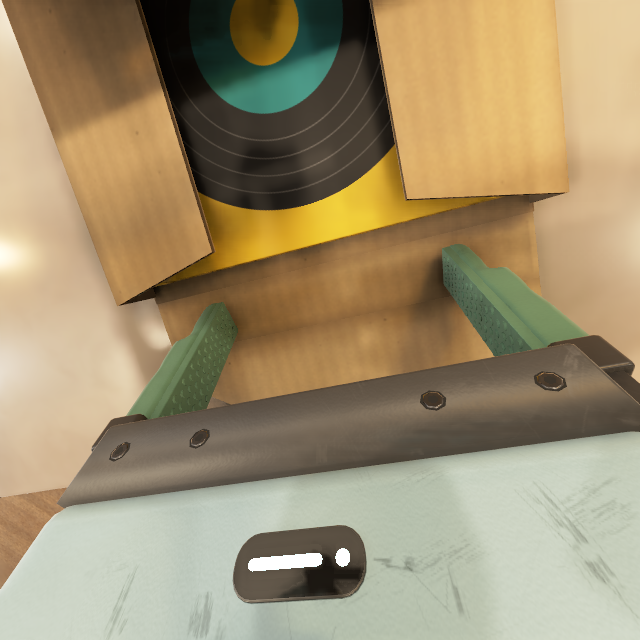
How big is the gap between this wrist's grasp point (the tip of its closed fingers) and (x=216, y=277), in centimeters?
6.3

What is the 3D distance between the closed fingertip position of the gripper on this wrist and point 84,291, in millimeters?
147

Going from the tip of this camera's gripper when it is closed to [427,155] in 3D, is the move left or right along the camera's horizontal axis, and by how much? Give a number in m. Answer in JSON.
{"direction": "right", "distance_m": 0.034}

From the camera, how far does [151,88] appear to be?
115 millimetres

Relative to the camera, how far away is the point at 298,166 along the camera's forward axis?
134mm

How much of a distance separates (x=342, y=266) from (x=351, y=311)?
0.02 meters

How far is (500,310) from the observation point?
0.09 metres

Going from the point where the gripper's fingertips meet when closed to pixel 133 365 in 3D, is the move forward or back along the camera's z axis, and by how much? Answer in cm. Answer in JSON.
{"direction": "forward", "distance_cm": 3.1}

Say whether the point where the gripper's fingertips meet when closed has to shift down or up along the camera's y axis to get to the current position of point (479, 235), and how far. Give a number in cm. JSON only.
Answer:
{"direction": "up", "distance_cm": 2.6}

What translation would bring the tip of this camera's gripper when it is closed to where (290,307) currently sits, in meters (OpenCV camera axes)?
(-0.021, 0.007, 0.008)

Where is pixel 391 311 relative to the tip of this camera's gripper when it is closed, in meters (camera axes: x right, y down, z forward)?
(0.032, 0.010, 0.002)

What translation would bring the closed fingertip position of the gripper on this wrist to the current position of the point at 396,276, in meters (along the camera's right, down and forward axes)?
(0.033, -0.008, -0.002)

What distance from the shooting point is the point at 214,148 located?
0.14m

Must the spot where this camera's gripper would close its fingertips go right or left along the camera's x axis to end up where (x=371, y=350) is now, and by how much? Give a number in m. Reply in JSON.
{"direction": "right", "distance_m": 0.022}

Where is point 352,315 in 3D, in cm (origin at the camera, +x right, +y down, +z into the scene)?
(1.7, -0.2, 15.7)

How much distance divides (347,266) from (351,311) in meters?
0.02

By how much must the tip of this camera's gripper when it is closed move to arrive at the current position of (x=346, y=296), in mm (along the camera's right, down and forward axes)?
(8, 2, 3)

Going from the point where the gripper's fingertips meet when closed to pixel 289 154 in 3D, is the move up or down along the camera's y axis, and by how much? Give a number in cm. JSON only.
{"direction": "up", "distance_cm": 6.1}

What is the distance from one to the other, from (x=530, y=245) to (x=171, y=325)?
0.19 metres

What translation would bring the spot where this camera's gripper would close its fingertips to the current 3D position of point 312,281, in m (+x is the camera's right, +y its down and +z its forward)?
(-0.009, -0.006, 0.003)
